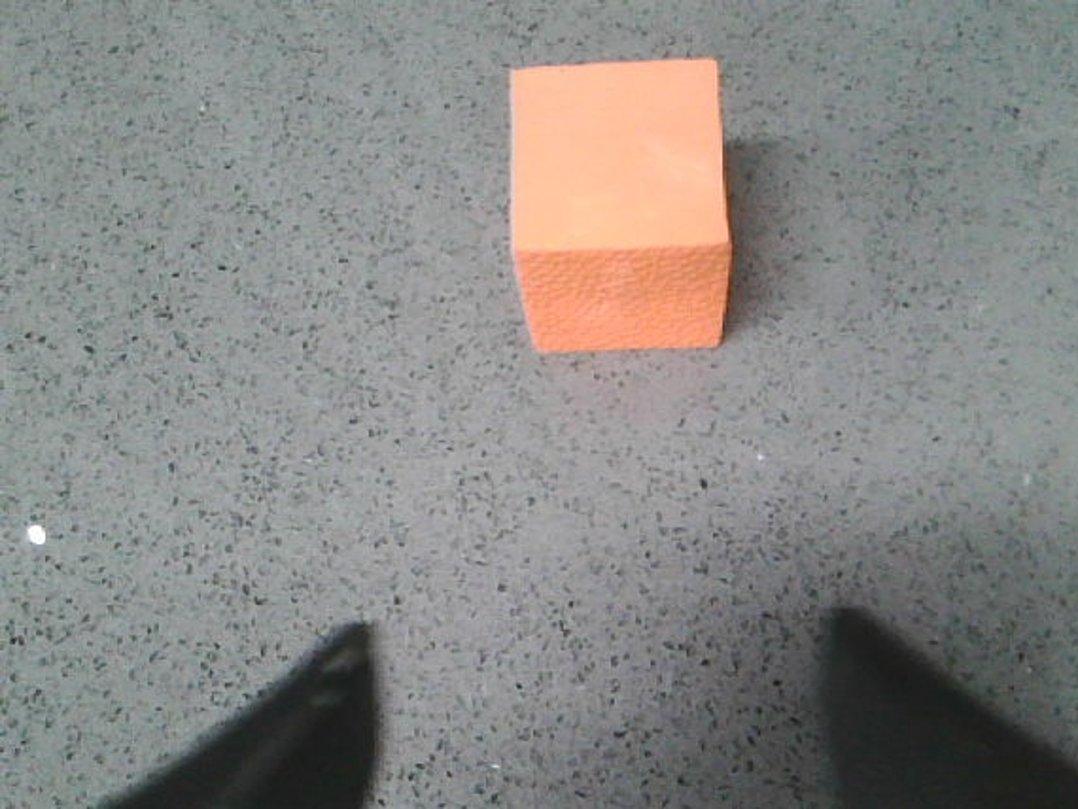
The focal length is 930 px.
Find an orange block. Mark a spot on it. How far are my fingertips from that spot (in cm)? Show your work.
Where the fingertips would meet: pixel (622, 687), depth ≈ 11.7 cm
Orange block: pixel (619, 193), depth ≈ 25.2 cm
Forward = object depth − fingertip depth = 25.2 − 11.7 = 13.5 cm
Right of the fingertips ≈ 0.3 cm
Down from the fingertips ≈ -9.6 cm
Distance = √(forward² + right² + down²) = √(13.5² + 0.3² + (-9.6)²) = 16.6 cm
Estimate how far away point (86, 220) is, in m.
0.330
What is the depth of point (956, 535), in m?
0.272
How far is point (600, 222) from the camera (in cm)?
24.9
